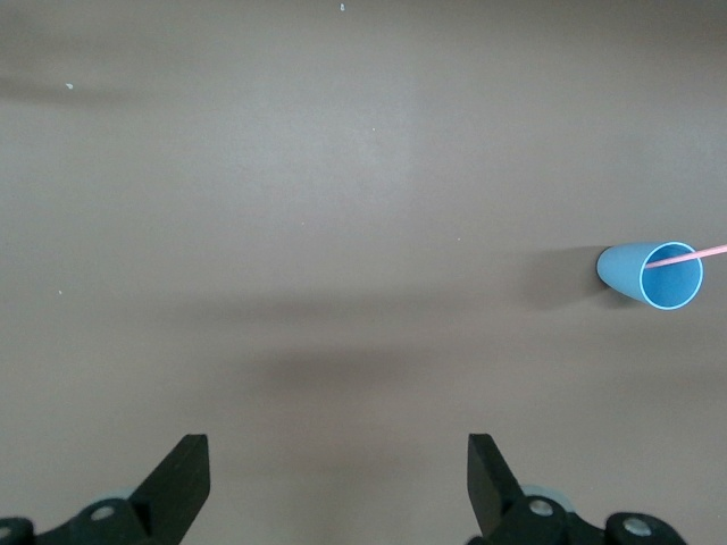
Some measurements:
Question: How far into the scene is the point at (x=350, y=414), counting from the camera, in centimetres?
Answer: 60.5 centimetres

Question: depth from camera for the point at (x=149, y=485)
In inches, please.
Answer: 4.6 inches

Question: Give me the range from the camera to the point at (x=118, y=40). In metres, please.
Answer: 0.500 metres

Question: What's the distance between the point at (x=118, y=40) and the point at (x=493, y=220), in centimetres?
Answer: 49.7 centimetres

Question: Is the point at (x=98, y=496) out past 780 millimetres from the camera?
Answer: No

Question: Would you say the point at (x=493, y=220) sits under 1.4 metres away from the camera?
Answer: Yes

